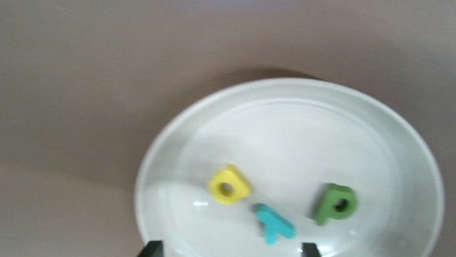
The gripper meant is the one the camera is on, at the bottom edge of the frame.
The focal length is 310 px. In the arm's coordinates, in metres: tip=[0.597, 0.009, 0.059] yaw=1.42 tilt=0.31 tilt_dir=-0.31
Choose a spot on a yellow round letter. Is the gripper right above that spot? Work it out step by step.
Yellow round letter: at (228, 187)
Where the gripper would land: (242, 199)
Offset right in the picture ≈ -0.010 m
Offset up in the picture ≈ 0.005 m
Picture right, in the arm's axes = (cos(yaw), sin(yaw)) = (cos(1.42), sin(1.42)) = (0.150, 0.989)
Picture up, in the arm's axes = (-sin(yaw), cos(yaw)) = (-0.989, 0.150)
Move = offset right × picture right + offset up × picture up = -0.010 × (0.150, 0.989) + 0.005 × (-0.989, 0.150) = (-0.006, -0.009) m
Goal = tip + move = (0.597, 0.009) + (-0.006, -0.009) = (0.591, 0.000) m
Length of the move = √((-0.006)² + (-0.009)²) = 0.011 m
Lined up (within 0.02 m)? 0.011 < 0.02, so yes
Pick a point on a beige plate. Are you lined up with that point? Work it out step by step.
Beige plate: at (395, 151)
Where the gripper would land: (242, 199)
Offset right in the picture ≈ 0.095 m
Offset up in the picture ≈ 0.040 m
Picture right, in the arm's axes = (cos(yaw), sin(yaw)) = (cos(1.42), sin(1.42)) = (0.150, 0.989)
Picture up, in the arm's axes = (-sin(yaw), cos(yaw)) = (-0.989, 0.150)
Move = offset right × picture right + offset up × picture up = 0.095 × (0.150, 0.989) + 0.040 × (-0.989, 0.150) = (-0.025, 0.100) m
Goal = tip + move = (0.597, 0.009) + (-0.025, 0.100) = (0.572, 0.109) m
Length of the move = √((-0.025)² + 0.100²) = 0.103 m
Lined up (within 0.02 m)? 0.103 ≥ 0.02, so no
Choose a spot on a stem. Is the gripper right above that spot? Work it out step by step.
Stem: at (336, 204)
Where the gripper would land: (242, 199)
Offset right in the picture ≈ 0.066 m
Offset up in the picture ≈ -0.008 m
Picture right, in the arm's axes = (cos(yaw), sin(yaw)) = (cos(1.42), sin(1.42)) = (0.150, 0.989)
Picture up, in the arm's axes = (-sin(yaw), cos(yaw)) = (-0.989, 0.150)
Move = offset right × picture right + offset up × picture up = 0.066 × (0.150, 0.989) + (-0.008) × (-0.989, 0.150) = (0.018, 0.064) m
Goal = tip + move = (0.597, 0.009) + (0.018, 0.064) = (0.615, 0.073) m
Length of the move = √(0.018² + 0.064²) = 0.066 m
Lined up (within 0.02 m)? 0.066 ≥ 0.02, so no
